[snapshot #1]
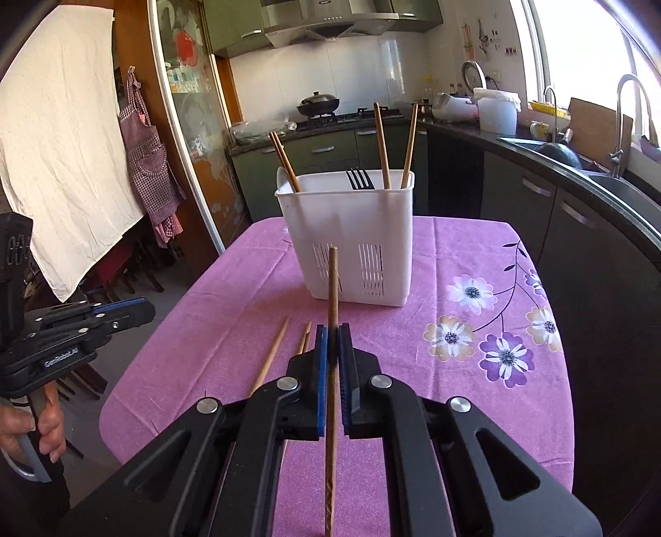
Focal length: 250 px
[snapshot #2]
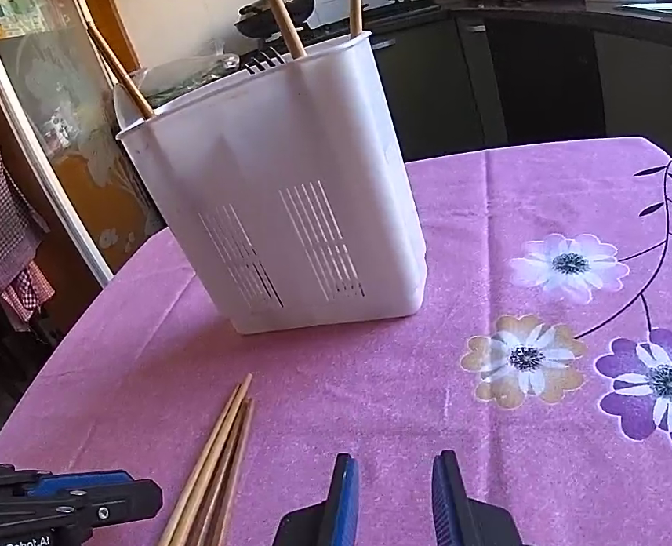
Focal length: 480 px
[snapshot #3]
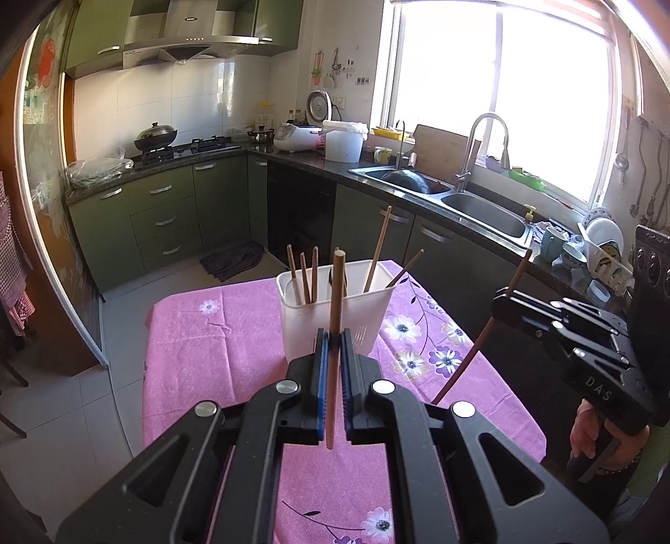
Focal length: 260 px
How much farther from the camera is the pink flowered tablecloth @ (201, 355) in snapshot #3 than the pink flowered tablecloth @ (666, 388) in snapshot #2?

0.197 metres

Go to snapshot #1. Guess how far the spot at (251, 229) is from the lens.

around 0.577 metres

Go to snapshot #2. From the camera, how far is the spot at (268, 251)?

around 0.272 metres

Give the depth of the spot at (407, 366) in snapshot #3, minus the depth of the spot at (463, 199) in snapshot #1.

-0.673 metres

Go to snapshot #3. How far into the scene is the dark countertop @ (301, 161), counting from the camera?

around 1.219 metres

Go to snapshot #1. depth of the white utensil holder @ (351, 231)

around 0.258 metres

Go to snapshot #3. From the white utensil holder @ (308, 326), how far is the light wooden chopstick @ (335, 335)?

around 0.177 metres

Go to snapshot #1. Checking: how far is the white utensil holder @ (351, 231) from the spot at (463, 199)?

around 1.075 metres

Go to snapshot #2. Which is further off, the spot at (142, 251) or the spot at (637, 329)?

the spot at (142, 251)

